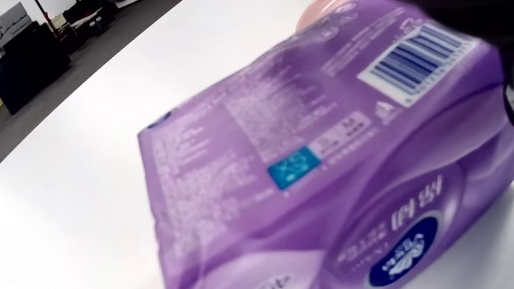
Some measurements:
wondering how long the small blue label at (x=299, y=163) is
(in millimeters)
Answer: 11mm
